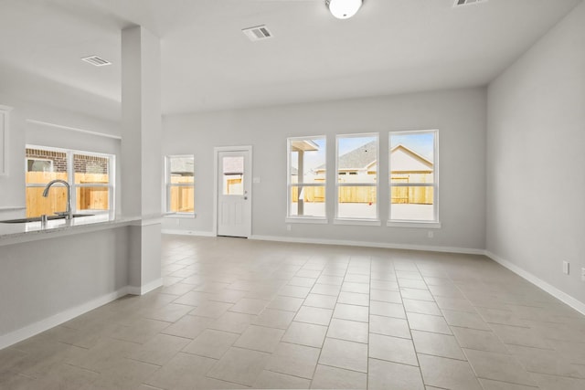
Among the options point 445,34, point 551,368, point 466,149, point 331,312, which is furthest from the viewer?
point 466,149

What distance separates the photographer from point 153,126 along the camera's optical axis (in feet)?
10.3

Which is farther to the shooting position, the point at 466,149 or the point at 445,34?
the point at 466,149

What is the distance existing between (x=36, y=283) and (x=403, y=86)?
5450 millimetres

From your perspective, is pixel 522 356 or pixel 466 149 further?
pixel 466 149

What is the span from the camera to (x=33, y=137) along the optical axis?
5.37m

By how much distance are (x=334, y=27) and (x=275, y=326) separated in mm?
3111

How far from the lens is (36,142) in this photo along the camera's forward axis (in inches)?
213

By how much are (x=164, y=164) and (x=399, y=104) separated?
5651mm

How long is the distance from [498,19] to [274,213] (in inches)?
183

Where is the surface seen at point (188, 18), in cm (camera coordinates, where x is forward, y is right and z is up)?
(291, -108, 184)

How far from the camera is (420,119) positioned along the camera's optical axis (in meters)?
5.21

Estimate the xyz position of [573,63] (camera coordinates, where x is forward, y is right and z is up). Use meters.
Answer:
(2.79, 2.81, 1.31)

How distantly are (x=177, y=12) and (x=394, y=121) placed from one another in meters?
4.05

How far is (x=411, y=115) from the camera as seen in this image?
526 cm

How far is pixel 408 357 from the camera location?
192cm

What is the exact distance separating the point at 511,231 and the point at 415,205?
1.56 metres

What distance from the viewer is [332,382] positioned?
166cm

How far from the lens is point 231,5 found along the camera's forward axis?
2.71 meters

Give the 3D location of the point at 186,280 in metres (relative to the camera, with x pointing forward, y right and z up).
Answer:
(3.47, -1.31, -1.07)

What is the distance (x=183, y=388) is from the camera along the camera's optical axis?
160 centimetres

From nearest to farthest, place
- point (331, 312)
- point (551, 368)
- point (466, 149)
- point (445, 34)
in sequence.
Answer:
point (551, 368)
point (331, 312)
point (445, 34)
point (466, 149)
